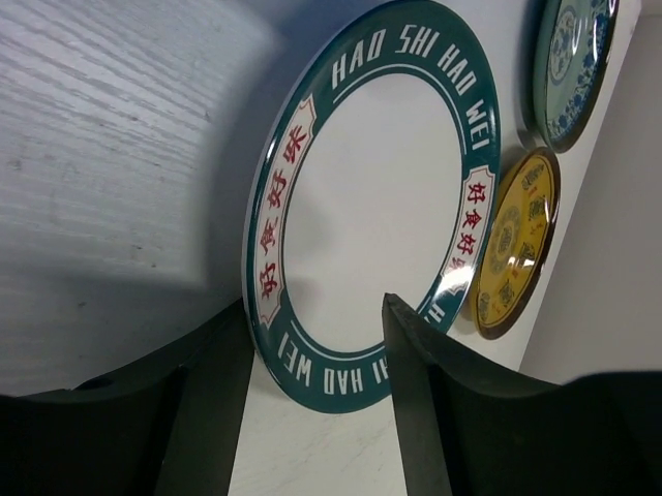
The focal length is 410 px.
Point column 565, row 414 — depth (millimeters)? 36 mm
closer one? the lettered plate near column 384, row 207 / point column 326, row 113 point column 326, row 113
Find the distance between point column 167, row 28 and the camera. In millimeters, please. 104 mm
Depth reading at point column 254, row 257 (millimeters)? 126 mm
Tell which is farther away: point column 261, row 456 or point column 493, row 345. point column 493, row 345
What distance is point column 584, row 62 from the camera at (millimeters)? 342 mm
